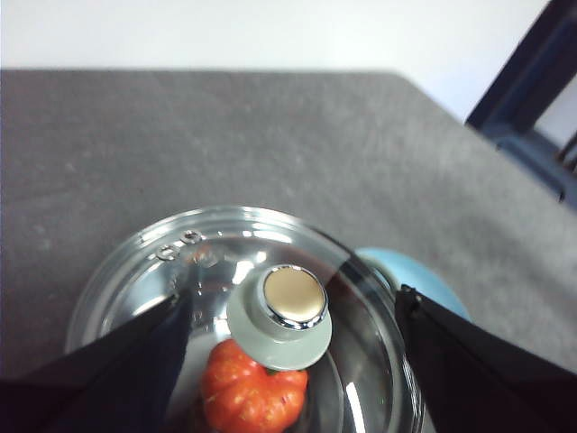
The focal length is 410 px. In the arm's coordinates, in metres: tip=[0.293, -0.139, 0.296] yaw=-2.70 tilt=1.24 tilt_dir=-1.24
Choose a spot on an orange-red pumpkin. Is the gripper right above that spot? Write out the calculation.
Orange-red pumpkin: pixel (253, 392)
Spot straight below the gripper: below the picture
Gap right in the picture ≈ 0.026 m
Gap up in the picture ≈ 0.060 m
Picture right, in the arm's axes = (cos(yaw), sin(yaw)) = (cos(-2.70), sin(-2.70)) = (-0.904, -0.427)
Picture up, in the arm's axes = (-sin(yaw), cos(yaw)) = (0.427, -0.904)
Move = gap right * picture right + gap up * picture up = 0.026 * (-0.904, -0.427) + 0.060 * (0.427, -0.904) = (0.002, -0.065) m
Goal = tip + move = (0.293, -0.139) + (0.002, -0.065) = (0.295, -0.204) m
Distance to move = sqrt(0.002^2 + (-0.065)^2) = 0.065 m
Lined up (within 0.02 m)? 0.065 >= 0.02, so no
